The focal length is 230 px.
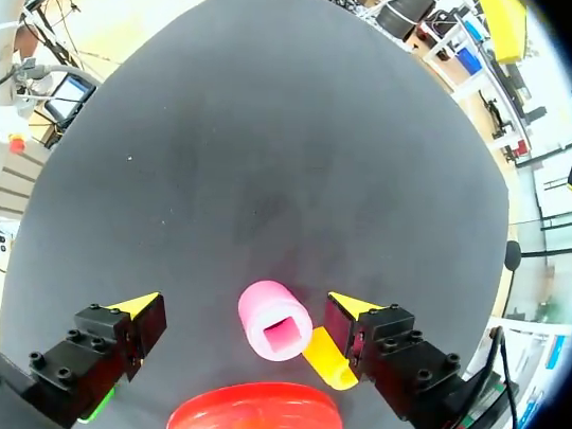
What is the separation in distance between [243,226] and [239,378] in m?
0.120

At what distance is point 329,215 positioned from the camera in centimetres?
16.9

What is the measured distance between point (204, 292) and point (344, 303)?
0.097m

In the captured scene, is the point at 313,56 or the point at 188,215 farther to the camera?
the point at 313,56

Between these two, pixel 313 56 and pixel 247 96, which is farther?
pixel 313 56

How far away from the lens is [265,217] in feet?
0.515

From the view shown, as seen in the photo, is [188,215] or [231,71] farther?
[231,71]

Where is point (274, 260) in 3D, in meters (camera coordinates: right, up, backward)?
(-0.007, -0.032, -0.155)

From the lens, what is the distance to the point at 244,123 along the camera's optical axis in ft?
0.533

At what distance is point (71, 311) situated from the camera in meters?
0.107

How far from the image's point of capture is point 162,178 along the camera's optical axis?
143 mm

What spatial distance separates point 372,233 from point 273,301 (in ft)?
0.350

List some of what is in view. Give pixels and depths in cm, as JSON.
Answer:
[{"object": "pink cylinder", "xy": [274, 321], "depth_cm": 10.1}]

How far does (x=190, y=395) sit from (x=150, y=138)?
8.34 inches

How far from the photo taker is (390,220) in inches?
7.20

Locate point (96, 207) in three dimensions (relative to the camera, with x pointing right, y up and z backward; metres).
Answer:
(-0.143, 0.007, -0.126)

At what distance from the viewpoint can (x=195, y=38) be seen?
0.164 meters

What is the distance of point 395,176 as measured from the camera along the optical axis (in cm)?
19.1
